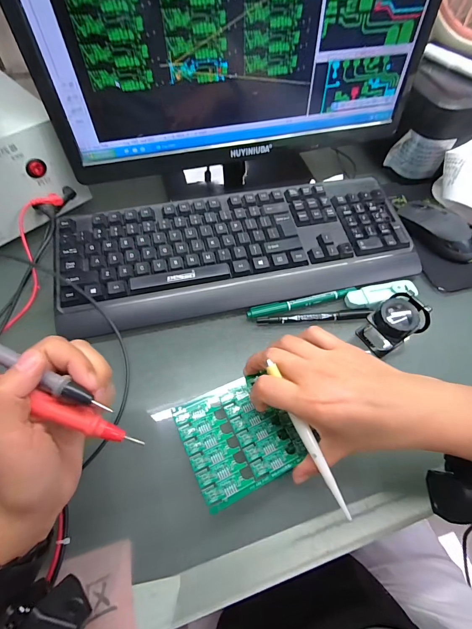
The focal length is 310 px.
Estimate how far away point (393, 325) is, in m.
0.308
